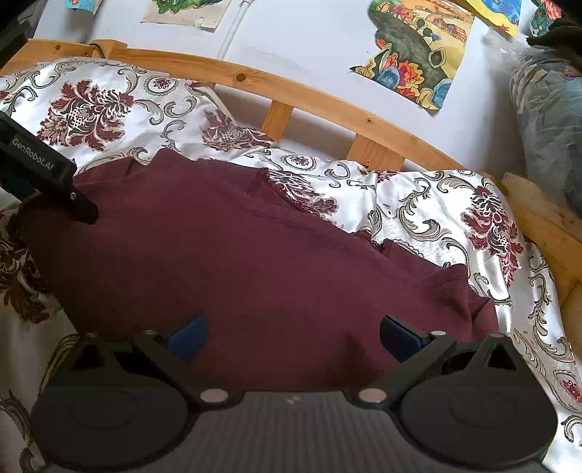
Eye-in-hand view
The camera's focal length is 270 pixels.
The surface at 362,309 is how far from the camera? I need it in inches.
approximately 7.7 inches

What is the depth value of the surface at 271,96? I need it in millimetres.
approximately 484 millimetres

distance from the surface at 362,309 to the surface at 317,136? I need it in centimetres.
approximately 45.0 centimetres

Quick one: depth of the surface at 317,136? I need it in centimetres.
approximately 53.8 centimetres

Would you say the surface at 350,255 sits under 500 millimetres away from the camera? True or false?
true

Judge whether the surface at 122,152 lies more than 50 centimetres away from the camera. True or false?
false

